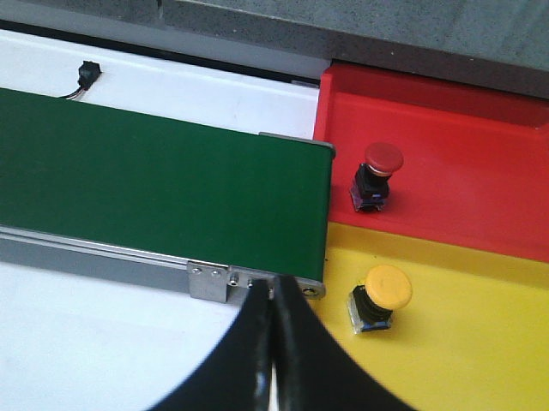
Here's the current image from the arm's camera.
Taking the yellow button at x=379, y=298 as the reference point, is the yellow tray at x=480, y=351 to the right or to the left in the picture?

right

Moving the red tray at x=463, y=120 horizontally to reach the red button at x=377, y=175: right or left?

left

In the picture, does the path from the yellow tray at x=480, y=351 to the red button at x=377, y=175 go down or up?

up

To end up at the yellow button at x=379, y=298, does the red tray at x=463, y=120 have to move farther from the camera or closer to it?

closer

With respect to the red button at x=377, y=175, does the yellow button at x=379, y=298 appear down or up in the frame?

down

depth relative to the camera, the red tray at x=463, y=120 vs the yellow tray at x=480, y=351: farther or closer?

farther

